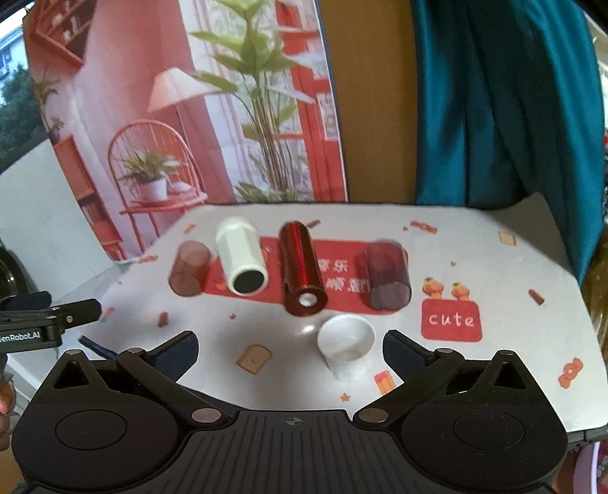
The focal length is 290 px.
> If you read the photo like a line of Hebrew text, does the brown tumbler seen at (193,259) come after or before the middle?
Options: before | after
after
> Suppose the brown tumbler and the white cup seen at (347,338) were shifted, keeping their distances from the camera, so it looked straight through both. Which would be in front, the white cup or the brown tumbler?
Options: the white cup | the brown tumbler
the white cup
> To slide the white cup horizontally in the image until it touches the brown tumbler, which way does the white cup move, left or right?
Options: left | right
left
